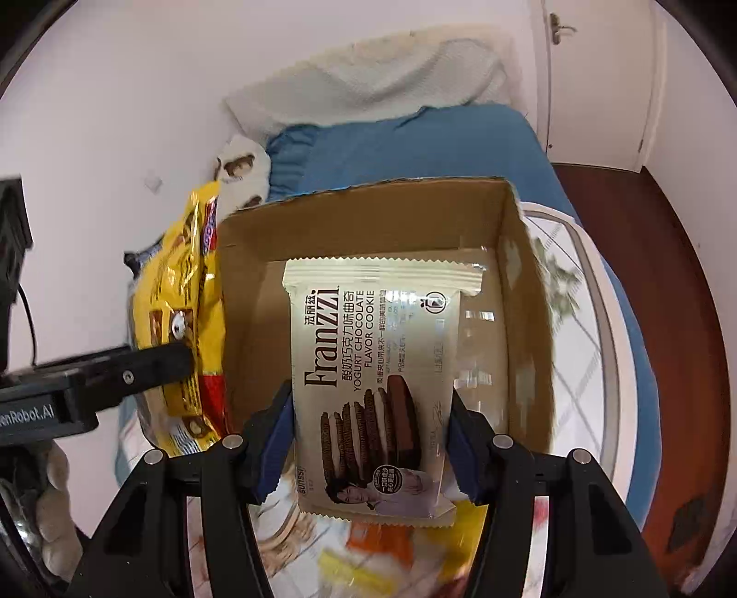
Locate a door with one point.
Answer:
(599, 83)

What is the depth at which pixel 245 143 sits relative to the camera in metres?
1.150

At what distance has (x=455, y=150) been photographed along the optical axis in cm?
90.6

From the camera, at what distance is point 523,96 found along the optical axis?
0.956 metres

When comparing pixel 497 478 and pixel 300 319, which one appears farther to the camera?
pixel 300 319

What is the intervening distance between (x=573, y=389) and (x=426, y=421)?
8.45 inches

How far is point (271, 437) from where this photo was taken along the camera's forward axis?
0.079 metres

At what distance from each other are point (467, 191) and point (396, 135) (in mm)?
1044

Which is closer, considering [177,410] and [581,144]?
[177,410]

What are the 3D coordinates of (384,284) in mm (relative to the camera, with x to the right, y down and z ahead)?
(6, -9, 97)

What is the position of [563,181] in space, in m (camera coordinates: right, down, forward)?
(1.142, -0.765, 1.246)

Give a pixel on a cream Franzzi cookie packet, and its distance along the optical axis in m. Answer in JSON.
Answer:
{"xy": [373, 368], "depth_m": 0.097}

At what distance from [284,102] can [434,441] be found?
5.316 feet

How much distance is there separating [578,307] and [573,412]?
0.114 meters

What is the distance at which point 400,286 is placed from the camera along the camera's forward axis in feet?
0.317

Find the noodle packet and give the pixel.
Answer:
(184, 294)

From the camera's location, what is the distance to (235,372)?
1.034 ft

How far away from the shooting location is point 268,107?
1167 mm

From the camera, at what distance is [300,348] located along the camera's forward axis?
0.330 ft
